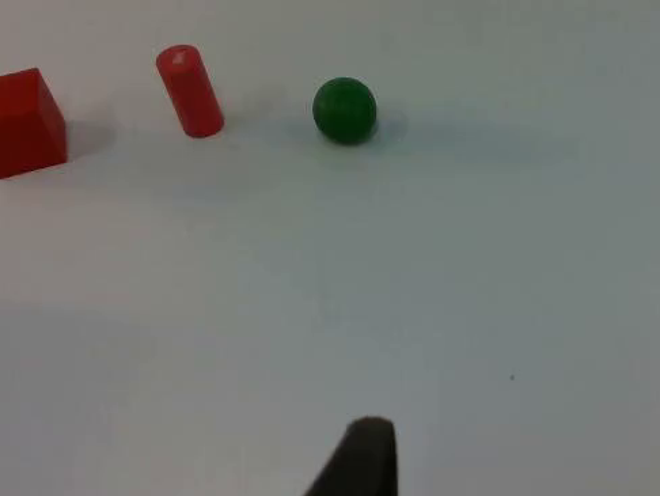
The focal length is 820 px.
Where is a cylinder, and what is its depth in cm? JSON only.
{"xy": [178, 64], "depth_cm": 54.8}
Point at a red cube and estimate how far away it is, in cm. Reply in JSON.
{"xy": [30, 116], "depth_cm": 54.2}
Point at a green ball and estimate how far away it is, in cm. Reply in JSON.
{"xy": [344, 105], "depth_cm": 55.3}
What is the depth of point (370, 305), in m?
0.485
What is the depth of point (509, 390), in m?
0.443
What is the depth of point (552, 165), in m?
0.553
